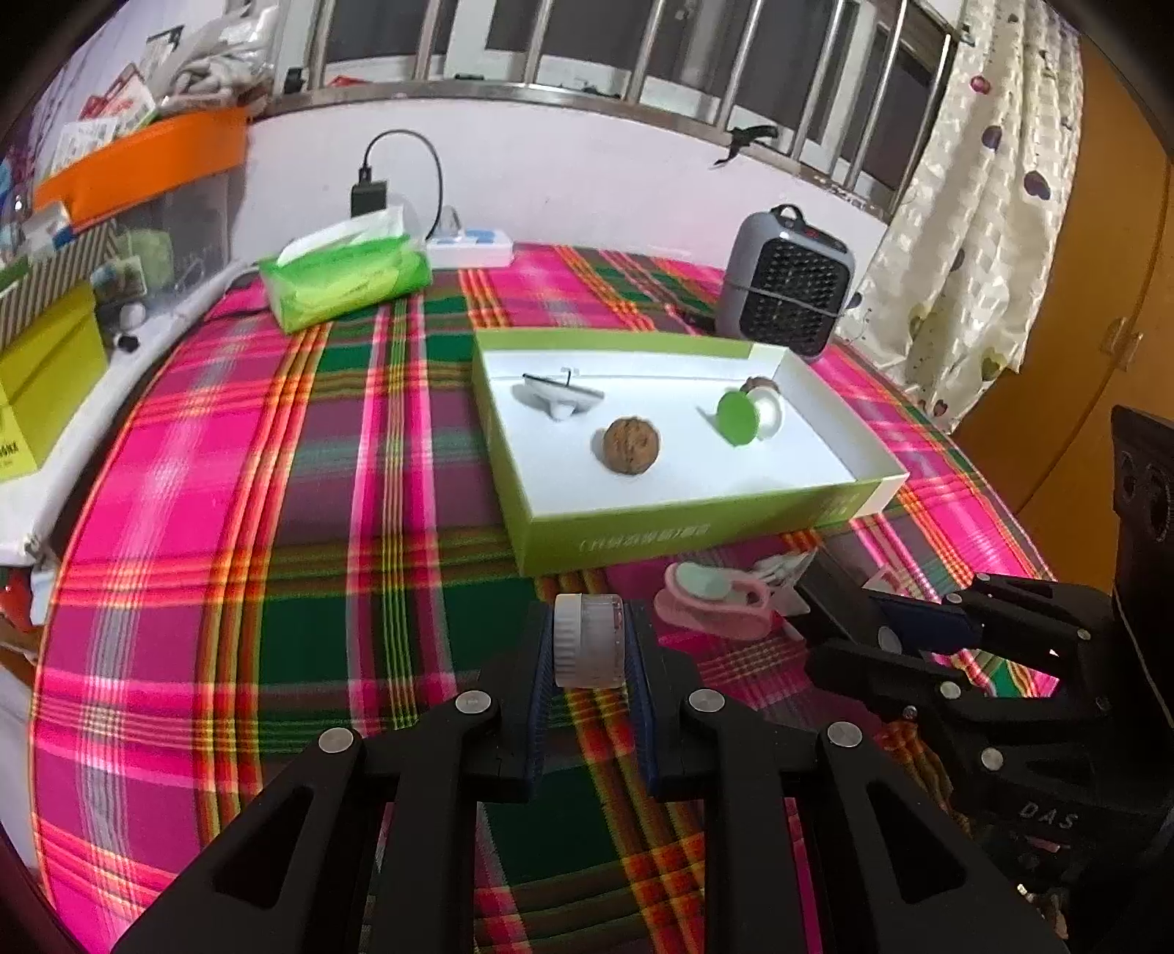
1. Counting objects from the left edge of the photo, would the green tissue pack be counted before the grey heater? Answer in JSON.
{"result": "yes"}
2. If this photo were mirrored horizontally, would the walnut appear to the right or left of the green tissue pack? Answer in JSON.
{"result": "left"}
